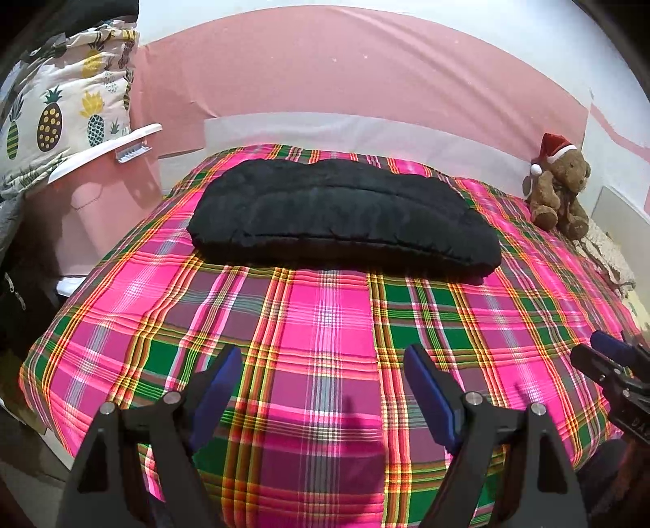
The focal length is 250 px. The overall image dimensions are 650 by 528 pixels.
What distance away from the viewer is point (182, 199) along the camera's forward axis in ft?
1.654

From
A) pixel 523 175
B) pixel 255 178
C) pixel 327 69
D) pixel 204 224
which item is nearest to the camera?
pixel 204 224

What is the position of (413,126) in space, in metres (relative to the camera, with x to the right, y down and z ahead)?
(0.340, -0.555, 0.745)

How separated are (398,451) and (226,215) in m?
0.336

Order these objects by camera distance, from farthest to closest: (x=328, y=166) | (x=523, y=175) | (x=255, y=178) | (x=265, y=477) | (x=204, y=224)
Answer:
(x=523, y=175) > (x=328, y=166) > (x=255, y=178) > (x=204, y=224) > (x=265, y=477)

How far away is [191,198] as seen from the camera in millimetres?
499

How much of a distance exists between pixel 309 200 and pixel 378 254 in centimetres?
11.7

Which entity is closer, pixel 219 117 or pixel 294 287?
pixel 294 287

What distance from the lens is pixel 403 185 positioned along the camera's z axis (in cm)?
36.4

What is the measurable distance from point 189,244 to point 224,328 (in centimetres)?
18.9

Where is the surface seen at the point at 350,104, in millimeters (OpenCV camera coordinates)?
(106, -614, 723)

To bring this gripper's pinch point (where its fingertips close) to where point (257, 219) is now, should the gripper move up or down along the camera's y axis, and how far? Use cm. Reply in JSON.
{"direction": "up", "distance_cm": 11.2}

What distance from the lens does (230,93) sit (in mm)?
704

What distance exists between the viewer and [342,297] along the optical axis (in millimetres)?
318

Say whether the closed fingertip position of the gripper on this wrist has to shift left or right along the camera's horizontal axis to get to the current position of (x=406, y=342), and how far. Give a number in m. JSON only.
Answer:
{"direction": "right", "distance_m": 0.100}

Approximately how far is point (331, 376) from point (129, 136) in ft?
2.185

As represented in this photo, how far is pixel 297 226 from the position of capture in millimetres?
311

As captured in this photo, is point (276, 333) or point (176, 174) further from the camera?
point (176, 174)

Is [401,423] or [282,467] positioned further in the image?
[401,423]

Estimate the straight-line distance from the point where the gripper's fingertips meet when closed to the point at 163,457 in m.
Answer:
0.097

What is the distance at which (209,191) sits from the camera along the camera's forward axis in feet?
1.175

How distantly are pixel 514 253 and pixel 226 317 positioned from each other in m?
0.625

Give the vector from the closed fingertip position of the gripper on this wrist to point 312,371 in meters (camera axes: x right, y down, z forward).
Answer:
(-0.008, 0.055, 0.100)

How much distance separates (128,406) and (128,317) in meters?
0.119

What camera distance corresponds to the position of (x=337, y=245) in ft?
1.054

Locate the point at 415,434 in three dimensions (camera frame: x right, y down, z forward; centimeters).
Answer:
(8.6, 14.1, 18.3)

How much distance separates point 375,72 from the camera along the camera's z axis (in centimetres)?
62.8
